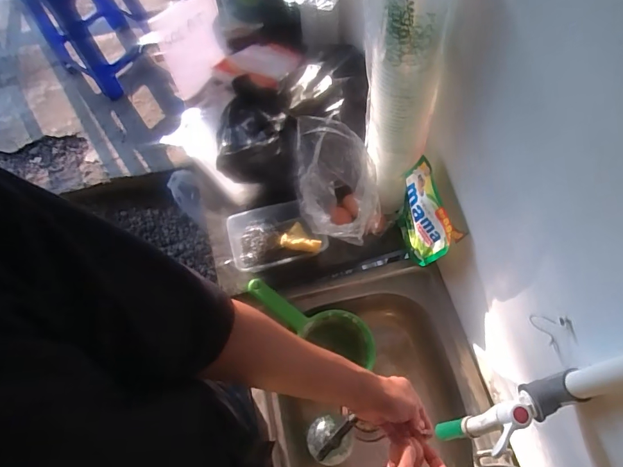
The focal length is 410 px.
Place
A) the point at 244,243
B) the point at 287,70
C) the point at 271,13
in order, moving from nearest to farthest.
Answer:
1. the point at 244,243
2. the point at 287,70
3. the point at 271,13

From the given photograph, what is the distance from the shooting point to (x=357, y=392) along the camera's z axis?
0.527m

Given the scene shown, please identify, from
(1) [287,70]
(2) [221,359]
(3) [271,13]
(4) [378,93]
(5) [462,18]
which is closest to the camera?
(2) [221,359]

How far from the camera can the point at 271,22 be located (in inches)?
43.69

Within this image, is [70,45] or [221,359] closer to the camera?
[221,359]

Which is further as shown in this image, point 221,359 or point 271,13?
point 271,13

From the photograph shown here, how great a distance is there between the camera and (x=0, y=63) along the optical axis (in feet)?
6.522

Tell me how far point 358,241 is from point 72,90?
1712 millimetres

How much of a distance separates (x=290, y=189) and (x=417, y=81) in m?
0.366

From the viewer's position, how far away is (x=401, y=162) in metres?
0.675

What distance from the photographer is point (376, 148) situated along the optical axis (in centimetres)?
66.0

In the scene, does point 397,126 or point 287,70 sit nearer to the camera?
point 397,126

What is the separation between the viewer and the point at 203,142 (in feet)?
2.813

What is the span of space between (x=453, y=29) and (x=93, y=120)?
66.00 inches

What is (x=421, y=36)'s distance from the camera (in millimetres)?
469

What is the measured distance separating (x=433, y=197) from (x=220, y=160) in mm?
411

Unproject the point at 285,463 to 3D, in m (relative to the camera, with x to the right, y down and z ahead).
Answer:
(-0.042, 0.385, 0.702)

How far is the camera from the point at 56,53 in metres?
1.910

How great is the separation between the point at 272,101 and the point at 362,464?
0.739 metres

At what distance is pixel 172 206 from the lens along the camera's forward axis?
156.5cm

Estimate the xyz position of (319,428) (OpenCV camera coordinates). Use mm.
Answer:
(17, 347, 737)

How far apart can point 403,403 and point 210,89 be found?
78.3cm

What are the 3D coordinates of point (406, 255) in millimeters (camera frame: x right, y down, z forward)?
(198, 46, 835)
